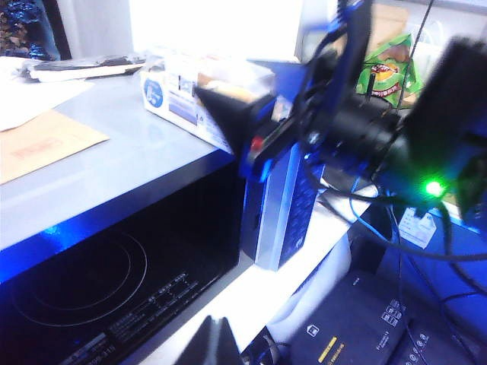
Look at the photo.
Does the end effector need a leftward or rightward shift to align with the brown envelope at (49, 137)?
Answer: left
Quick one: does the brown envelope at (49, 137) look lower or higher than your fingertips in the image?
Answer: higher
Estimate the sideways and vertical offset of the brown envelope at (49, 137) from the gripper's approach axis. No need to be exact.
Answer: left: 163 mm, down: 29 mm
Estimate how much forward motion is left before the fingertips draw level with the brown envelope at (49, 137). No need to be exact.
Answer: 210 mm
